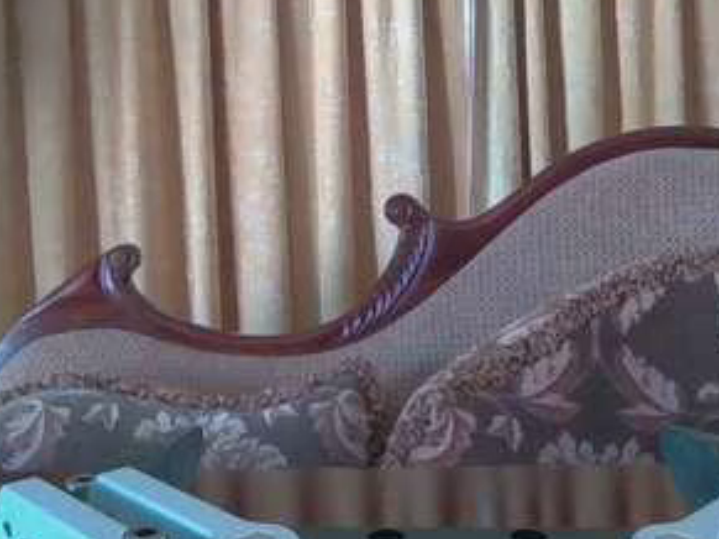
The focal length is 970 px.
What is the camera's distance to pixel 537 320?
1.62m

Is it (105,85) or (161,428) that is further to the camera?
(105,85)

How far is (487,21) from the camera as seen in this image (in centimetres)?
231.0

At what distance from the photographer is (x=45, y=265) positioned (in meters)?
2.52

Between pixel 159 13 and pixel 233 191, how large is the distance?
0.48 m

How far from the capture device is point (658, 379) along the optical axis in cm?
152.7

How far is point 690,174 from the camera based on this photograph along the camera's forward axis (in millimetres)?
1754

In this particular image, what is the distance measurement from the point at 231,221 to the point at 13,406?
2.898ft

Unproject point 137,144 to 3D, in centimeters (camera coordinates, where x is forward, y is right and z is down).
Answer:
(243.6, -55.7, -31.6)

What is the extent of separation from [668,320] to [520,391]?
26.2 centimetres

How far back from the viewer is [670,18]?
2299 millimetres

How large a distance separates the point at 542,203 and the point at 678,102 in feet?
2.33

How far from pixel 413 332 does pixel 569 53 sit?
3.011 feet

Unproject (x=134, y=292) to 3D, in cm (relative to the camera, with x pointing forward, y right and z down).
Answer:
(194.2, -44.5, 4.5)

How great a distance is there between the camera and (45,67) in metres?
2.46

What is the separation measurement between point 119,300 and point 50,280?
25.79 inches

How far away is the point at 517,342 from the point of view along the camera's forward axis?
63.17 inches

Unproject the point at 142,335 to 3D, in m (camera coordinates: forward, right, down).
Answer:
(1.900, -0.420, 0.125)

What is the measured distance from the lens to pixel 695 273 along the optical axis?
1544mm

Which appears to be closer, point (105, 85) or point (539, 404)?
point (539, 404)
